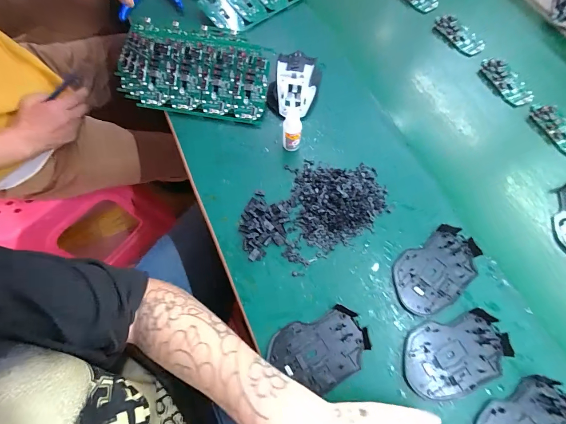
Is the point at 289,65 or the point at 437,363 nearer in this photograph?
the point at 437,363

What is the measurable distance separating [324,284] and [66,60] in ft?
2.87

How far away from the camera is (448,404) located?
1.000 ft

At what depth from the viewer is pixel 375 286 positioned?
35.0 cm

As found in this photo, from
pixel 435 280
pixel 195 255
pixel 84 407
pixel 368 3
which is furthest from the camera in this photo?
pixel 195 255

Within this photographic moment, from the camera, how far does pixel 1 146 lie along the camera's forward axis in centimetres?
50.5

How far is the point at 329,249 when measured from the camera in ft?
1.20

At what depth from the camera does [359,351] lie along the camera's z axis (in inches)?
12.69

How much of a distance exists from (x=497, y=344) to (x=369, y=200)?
8.20 inches

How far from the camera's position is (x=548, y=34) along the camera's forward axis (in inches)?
22.97

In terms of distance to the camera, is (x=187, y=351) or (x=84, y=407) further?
(x=187, y=351)

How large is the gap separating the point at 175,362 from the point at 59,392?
0.09 meters

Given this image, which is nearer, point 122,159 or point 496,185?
point 496,185

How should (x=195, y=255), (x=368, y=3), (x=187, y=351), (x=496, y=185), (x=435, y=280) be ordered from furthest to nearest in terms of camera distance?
(x=195, y=255) > (x=368, y=3) > (x=496, y=185) > (x=435, y=280) > (x=187, y=351)

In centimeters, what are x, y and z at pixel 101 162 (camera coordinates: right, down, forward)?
(-38.6, -10.6, 63.4)

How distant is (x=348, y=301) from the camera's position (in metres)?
0.34

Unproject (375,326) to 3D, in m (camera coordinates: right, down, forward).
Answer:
(0.104, 0.128, 0.333)

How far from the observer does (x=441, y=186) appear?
15.81 inches

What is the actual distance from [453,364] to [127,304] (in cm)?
34.2

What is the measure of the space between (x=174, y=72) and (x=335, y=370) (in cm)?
44.7

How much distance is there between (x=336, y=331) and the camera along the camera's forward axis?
0.33m

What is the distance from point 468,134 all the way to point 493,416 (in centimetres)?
35.6

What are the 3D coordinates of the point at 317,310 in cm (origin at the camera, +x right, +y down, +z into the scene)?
(3.9, 11.3, 33.9)
